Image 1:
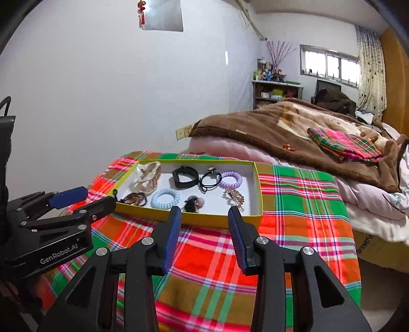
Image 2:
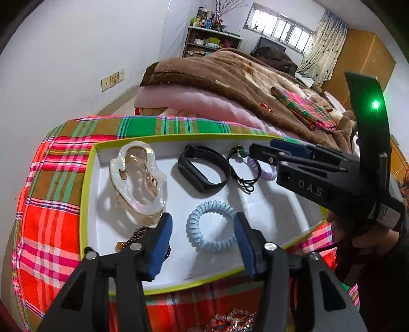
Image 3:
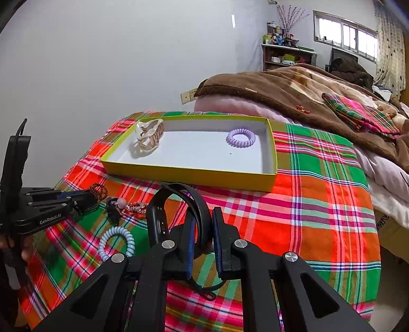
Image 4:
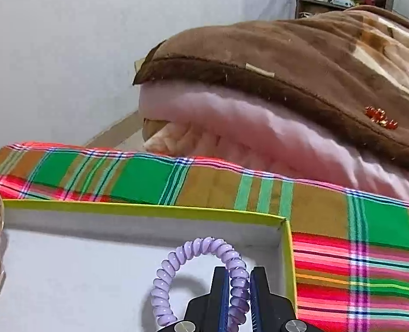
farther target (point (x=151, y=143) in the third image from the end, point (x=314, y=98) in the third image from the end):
point (x=314, y=98) in the third image from the end
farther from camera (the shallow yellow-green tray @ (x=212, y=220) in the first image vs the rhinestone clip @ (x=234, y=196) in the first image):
the rhinestone clip
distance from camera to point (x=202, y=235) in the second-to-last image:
10.3 centimetres
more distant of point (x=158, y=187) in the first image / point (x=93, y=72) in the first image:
point (x=93, y=72) in the first image
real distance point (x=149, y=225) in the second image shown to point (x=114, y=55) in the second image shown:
113.8 centimetres
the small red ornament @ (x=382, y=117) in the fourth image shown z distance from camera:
31.4 centimetres
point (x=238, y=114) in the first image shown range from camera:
65.1 centimetres
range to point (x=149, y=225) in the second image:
13.3 centimetres
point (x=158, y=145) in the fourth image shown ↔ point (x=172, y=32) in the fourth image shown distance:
92.5 centimetres
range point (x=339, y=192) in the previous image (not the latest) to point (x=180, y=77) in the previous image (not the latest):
124.5 centimetres
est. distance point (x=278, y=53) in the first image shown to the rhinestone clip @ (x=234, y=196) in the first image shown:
269.2 centimetres
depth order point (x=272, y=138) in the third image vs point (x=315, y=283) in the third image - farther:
point (x=272, y=138) in the third image
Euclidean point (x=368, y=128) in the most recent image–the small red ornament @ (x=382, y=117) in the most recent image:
6.4 centimetres
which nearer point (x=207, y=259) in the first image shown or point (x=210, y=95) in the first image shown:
point (x=207, y=259) in the first image shown
